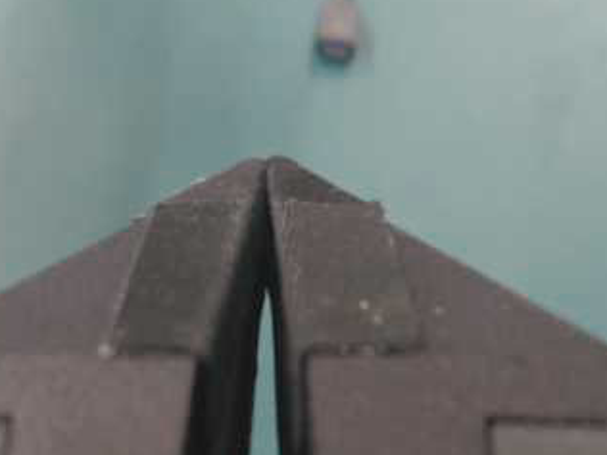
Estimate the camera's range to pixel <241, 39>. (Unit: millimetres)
It's 511 mm away.
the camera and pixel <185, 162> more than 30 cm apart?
Yep.
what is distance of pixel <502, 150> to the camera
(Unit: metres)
Approximately 0.490 m.
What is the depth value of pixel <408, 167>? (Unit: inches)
Its depth is about 18.9 in.
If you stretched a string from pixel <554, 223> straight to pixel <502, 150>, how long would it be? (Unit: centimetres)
3.8 cm or so.
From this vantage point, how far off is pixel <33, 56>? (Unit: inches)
Looks like 19.4 in.
